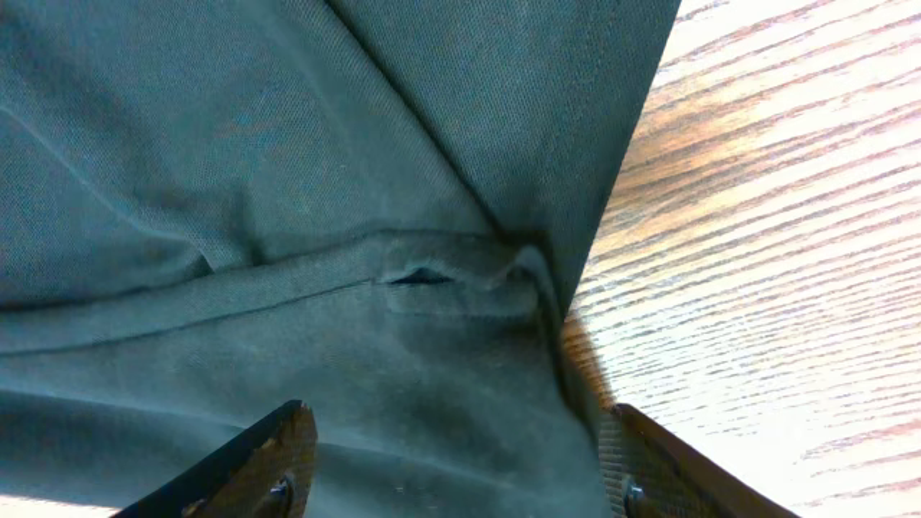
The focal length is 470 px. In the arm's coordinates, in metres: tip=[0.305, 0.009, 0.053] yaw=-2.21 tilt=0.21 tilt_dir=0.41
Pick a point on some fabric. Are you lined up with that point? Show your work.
Fabric: at (308, 174)
Where the gripper would land: (491, 309)
Offset right in the picture ≈ -0.062 m
Offset up in the picture ≈ 0.041 m
Picture right, in the arm's axes = (cos(yaw), sin(yaw)) = (cos(-2.21), sin(-2.21)) = (-0.597, -0.803)
Picture up, in the arm's axes = (-sin(yaw), cos(yaw)) = (0.803, -0.597)
Move = offset right · picture right + offset up · picture up = -0.062 · (-0.597, -0.803) + 0.041 · (0.803, -0.597) = (0.070, 0.025) m
Goal = tip + move = (0.305, 0.009) + (0.070, 0.025) = (0.375, 0.034) m
Distance to move = √(0.070² + 0.025²) = 0.074 m
Lined up (within 0.02 m)? 0.074 ≥ 0.02, so no
